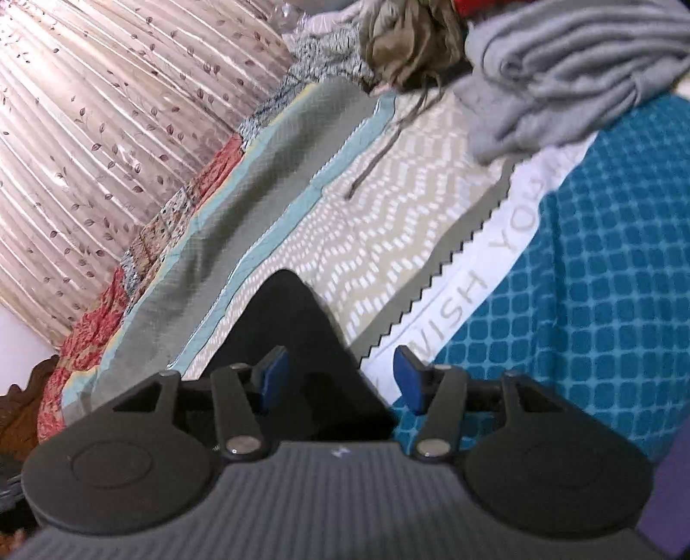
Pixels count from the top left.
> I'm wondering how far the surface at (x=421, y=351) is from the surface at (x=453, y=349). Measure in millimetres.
21
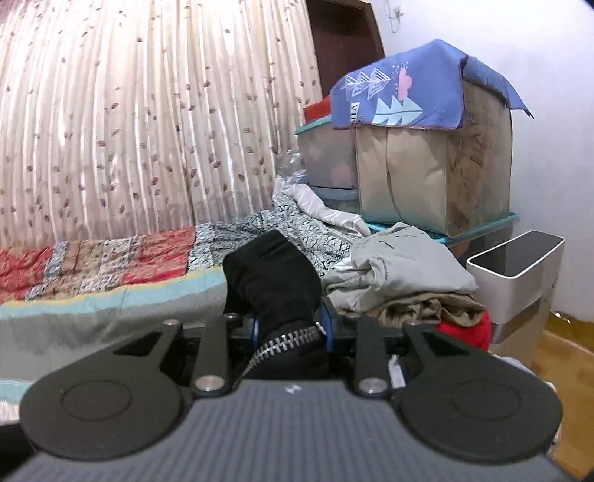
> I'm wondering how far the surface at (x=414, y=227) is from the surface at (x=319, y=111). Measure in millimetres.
800
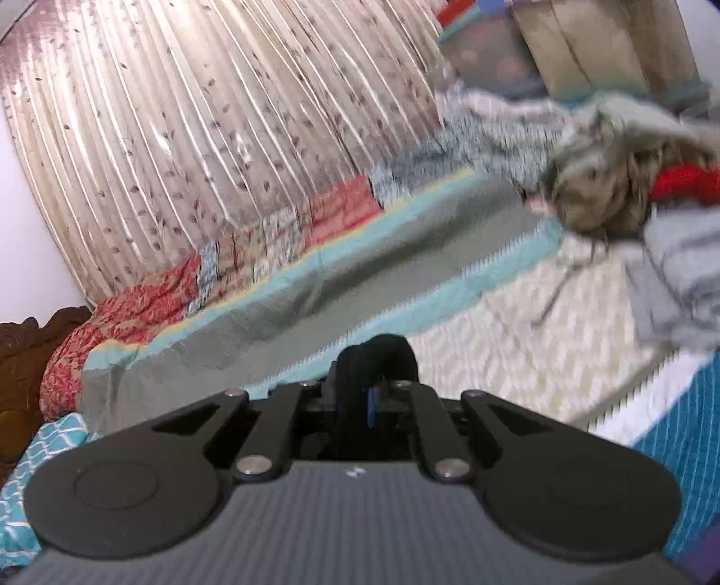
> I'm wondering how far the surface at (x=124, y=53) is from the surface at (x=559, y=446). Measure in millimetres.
1803
